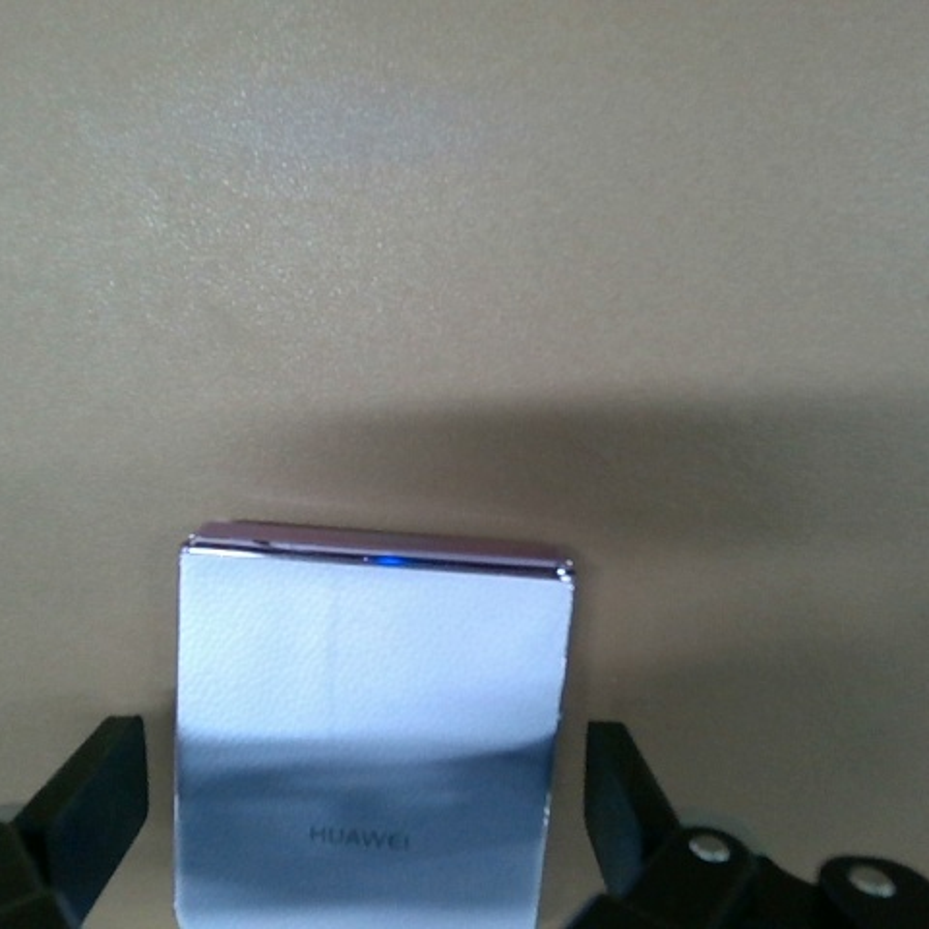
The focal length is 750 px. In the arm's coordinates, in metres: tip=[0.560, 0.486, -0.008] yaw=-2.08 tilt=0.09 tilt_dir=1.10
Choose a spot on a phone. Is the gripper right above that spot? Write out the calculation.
Phone: at (370, 726)
Spot straight below the gripper: (373, 740)
Offset right in the image ≈ 0.002 m
Offset up in the image ≈ 0.014 m
Image right, in the arm's axes = (cos(yaw), sin(yaw)) = (cos(-2.08), sin(-2.08)) = (-0.487, -0.873)
Image up, in the arm's axes = (-sin(yaw), cos(yaw)) = (0.873, -0.487)
Move = offset right * image right + offset up * image up = 0.002 * (-0.487, -0.873) + 0.014 * (0.873, -0.487) = (0.011, -0.009) m
Goal = tip + move = (0.560, 0.486) + (0.011, -0.009) = (0.571, 0.477) m
Length of the move = sqrt(0.011^2 + (-0.009)^2) = 0.014 m
Lined up (within 0.02 m)? 0.014 < 0.02, so yes
